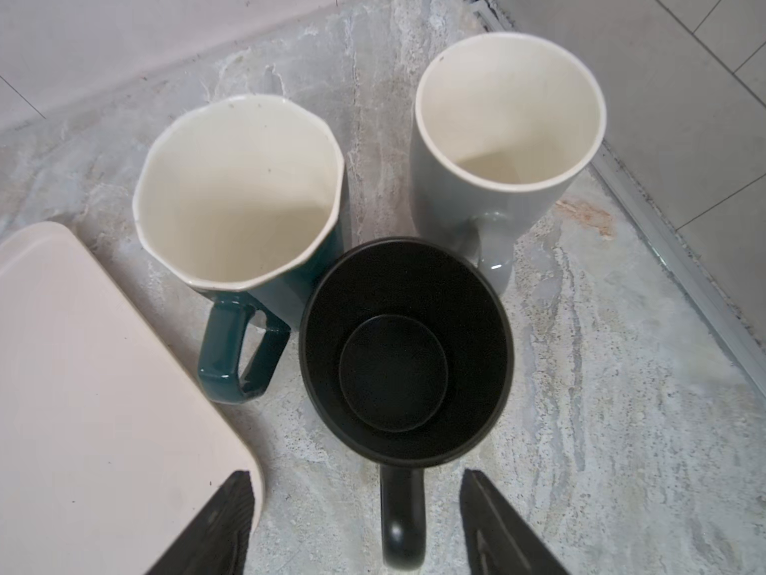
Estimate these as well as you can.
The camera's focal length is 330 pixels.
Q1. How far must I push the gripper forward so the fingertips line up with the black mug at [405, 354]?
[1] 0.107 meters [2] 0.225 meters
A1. [1]

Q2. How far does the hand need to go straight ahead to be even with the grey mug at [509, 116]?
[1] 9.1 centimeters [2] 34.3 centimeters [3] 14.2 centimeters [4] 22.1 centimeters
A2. [3]

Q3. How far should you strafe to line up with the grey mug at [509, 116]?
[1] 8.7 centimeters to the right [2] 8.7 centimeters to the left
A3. [1]

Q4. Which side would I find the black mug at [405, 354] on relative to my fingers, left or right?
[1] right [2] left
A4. [1]

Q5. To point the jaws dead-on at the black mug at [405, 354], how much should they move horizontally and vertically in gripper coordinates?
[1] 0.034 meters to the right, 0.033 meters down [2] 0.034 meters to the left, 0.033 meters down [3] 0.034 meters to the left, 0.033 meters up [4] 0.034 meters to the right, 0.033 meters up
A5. [1]

